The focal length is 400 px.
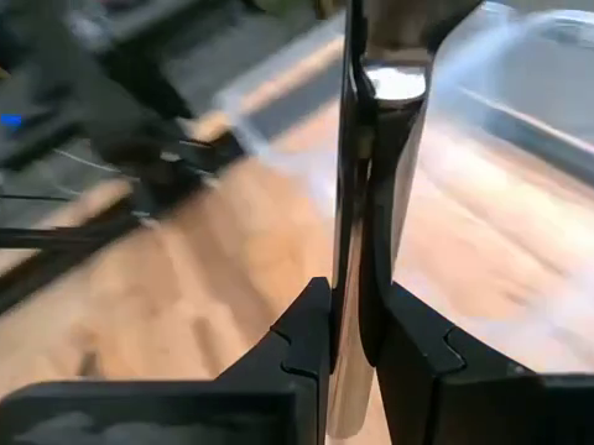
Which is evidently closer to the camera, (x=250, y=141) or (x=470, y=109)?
(x=250, y=141)

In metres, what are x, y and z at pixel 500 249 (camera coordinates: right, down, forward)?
(0.191, 0.025, 0.365)

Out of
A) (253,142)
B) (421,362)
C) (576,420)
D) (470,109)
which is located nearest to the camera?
(576,420)

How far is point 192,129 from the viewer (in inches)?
29.06

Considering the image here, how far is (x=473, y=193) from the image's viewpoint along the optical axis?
0.417 m

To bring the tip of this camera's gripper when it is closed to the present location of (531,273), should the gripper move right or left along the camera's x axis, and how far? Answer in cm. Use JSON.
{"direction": "right", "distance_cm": 18.9}

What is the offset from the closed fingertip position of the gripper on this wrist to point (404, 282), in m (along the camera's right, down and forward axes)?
(0.088, 0.039, 0.274)

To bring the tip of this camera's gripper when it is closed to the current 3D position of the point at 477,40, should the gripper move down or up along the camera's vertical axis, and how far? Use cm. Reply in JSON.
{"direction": "up", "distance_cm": 17.0}

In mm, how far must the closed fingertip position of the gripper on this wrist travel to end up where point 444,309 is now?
274

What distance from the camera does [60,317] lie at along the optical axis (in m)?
0.549

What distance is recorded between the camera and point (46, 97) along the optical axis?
91.7cm

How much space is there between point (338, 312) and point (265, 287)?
37.0 cm

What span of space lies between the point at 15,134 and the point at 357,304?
1059 millimetres

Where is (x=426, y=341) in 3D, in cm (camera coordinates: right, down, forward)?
(2.2, 2.0, 6.7)

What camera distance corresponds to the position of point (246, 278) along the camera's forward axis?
0.464 m

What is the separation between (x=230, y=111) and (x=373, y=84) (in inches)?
15.38

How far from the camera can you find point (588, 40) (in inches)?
11.69

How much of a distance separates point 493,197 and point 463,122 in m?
0.127

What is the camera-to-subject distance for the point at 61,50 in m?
0.498

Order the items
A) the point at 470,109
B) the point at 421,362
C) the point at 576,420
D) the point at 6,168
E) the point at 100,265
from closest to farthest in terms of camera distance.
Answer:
1. the point at 576,420
2. the point at 421,362
3. the point at 470,109
4. the point at 100,265
5. the point at 6,168

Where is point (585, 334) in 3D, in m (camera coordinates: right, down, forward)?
(0.221, 0.086, 0.293)

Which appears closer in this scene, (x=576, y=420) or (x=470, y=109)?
(x=576, y=420)

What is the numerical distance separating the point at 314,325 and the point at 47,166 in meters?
0.998

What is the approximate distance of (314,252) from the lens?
44.9 centimetres

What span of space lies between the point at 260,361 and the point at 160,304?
463 millimetres

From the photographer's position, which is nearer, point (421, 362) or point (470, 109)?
point (421, 362)

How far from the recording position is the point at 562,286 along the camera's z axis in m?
0.321
